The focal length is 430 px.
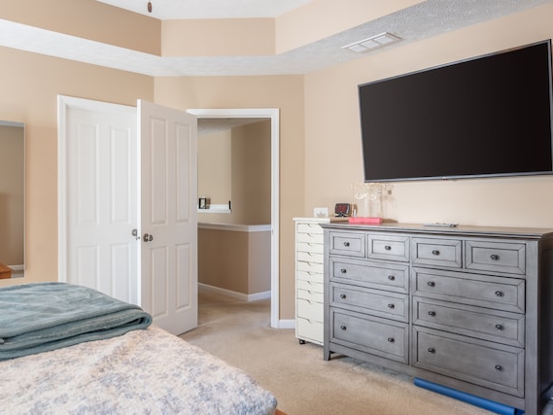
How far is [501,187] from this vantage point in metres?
2.88

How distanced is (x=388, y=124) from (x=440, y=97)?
45 centimetres

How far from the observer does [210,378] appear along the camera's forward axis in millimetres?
1219

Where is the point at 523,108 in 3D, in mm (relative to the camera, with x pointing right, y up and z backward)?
(1528, 613, -2646)

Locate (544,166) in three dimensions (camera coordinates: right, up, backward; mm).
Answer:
(1632, 248, -2602)

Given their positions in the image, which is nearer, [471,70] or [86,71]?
[471,70]

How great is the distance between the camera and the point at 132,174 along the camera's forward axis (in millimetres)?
4088

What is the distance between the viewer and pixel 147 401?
1.08 m

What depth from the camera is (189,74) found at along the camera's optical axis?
419 cm

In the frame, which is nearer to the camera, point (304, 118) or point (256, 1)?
point (256, 1)

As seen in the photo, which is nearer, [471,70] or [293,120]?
[471,70]

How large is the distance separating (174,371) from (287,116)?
3324 millimetres

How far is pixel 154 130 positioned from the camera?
3.72m

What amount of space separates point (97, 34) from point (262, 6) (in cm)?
133

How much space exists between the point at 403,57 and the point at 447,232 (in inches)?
62.0

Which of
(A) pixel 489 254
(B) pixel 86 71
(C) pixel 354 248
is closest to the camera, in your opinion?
(A) pixel 489 254

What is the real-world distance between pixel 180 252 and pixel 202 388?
9.73 ft

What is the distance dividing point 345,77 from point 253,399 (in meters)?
3.27

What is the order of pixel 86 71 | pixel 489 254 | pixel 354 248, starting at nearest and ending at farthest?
1. pixel 489 254
2. pixel 354 248
3. pixel 86 71

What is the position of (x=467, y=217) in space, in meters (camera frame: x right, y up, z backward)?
(1.36, -0.07, -3.05)

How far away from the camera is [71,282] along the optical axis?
3.72 metres

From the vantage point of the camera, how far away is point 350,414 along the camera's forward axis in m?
2.48

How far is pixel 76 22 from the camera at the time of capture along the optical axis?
3274 millimetres
